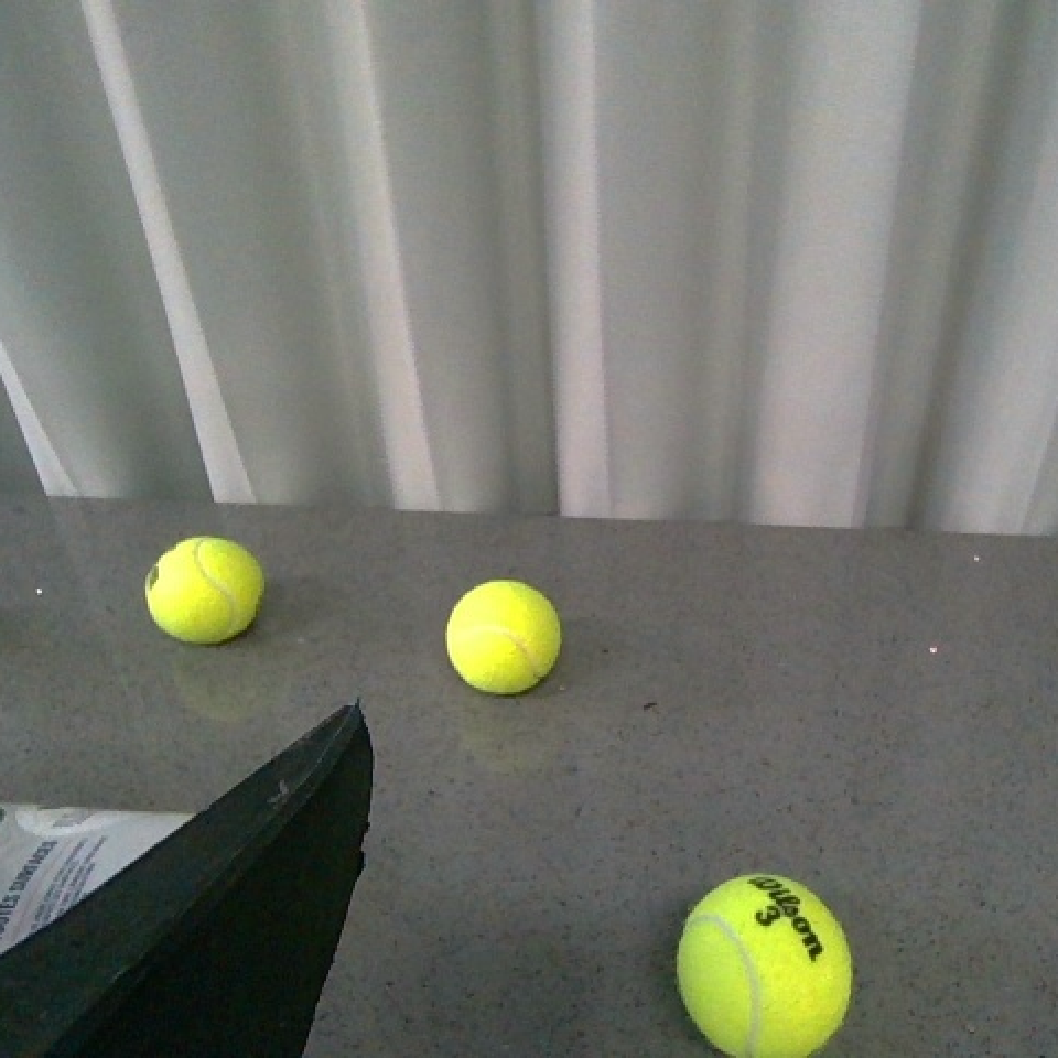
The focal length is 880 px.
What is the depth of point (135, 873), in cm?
7.2
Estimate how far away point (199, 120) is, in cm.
58.5
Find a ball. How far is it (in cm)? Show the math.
Pixel: (765, 957)
Edges: (677, 965), (851, 965)
Apparent size = 851 - 677 = 174 px
Real size ≈ 6.6 cm
Depth = focal length · real size / apparent size = 880 · 6.6 / 174 = 33.4 cm
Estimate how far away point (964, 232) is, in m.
0.627
